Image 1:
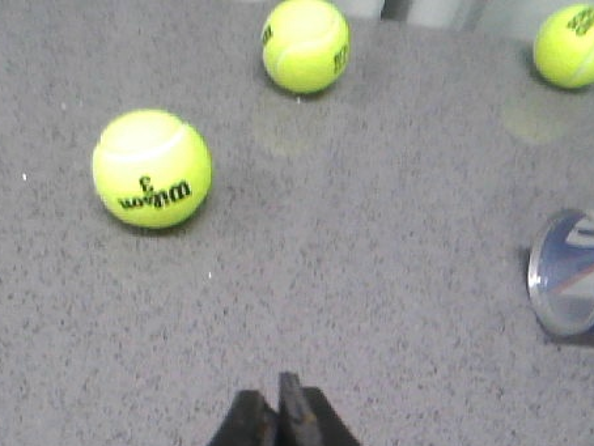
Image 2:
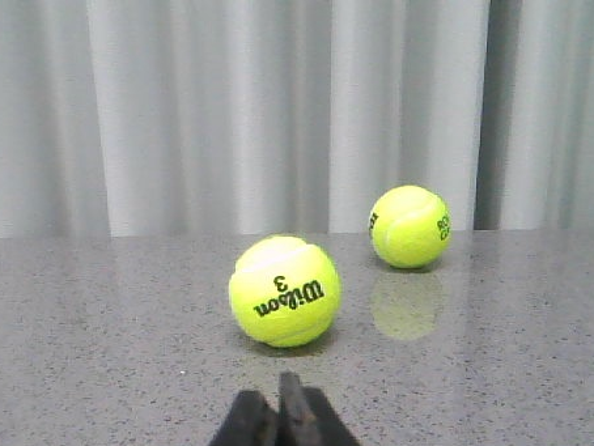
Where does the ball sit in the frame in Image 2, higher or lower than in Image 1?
lower

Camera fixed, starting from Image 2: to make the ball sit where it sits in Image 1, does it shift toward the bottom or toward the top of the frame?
toward the top

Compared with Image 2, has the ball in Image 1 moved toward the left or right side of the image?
left

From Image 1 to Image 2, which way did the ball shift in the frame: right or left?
right

